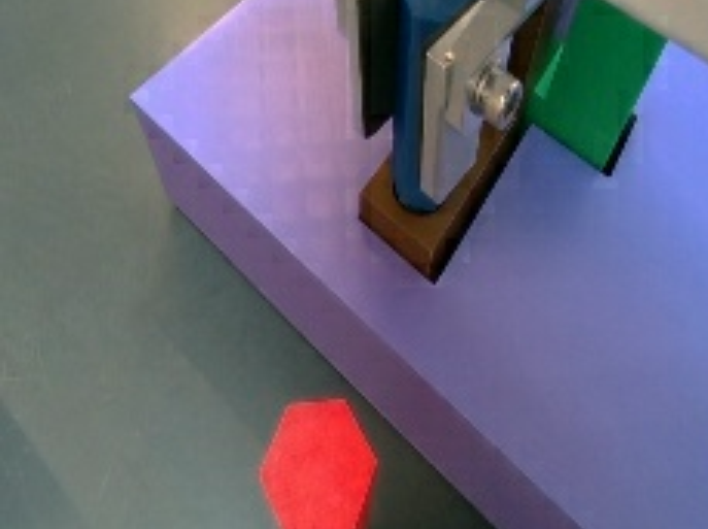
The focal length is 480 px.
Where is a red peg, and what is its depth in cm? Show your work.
Position in the image: (323, 487)
Edges: (264, 494), (372, 494)
Size in the image = 372 - 264 = 108 px
Physical size ≈ 2.0 cm
Distance from the camera = focal length · physical size / size in the image = 480 · 2.0 / 108 = 8.9 cm
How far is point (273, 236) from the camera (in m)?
0.17
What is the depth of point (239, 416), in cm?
19.5
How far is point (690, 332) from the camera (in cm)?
16.4
